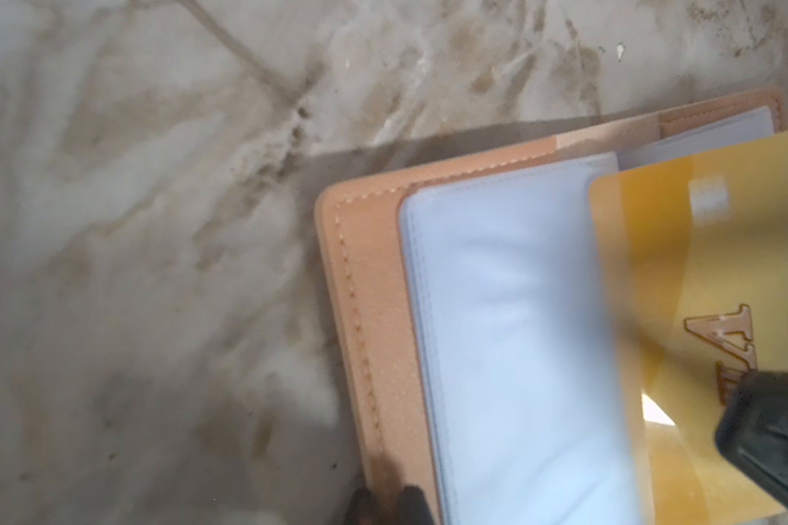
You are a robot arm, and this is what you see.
What forward distance along the gripper's pointing direction separates the fingertips from the gold card seen at column 716, row 223? Tell me briefly.
Answer: About 41 mm, forward only.
Tell me whether the gold card seen at column 716, row 223 is above or below the gripper axis in the wrist view, and how far. Tell me briefly.
Answer: Estimate: 38 mm up.
Find the left/right offset of the gold card seen at column 716, row 223 relative to the tips of the gripper. Tell me briefly.
Answer: My estimate is 75 mm right.
